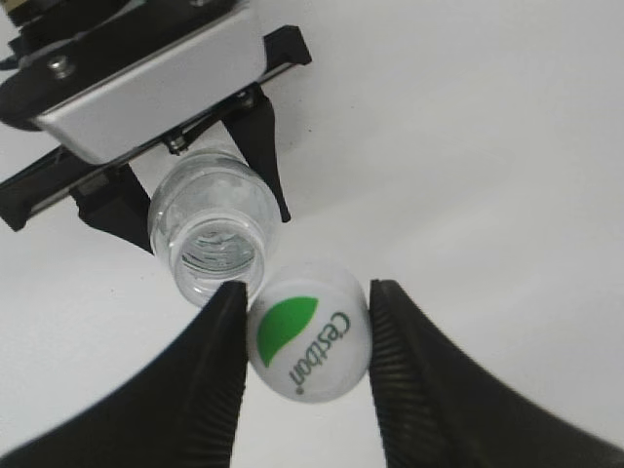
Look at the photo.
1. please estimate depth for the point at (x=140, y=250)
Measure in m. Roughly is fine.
0.33 m
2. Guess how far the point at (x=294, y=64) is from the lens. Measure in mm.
245 mm
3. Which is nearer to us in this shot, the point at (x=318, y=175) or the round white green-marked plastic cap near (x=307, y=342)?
the round white green-marked plastic cap near (x=307, y=342)
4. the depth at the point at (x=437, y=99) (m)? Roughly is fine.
0.36 m
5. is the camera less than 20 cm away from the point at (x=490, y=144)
no
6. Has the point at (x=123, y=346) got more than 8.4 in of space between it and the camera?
yes
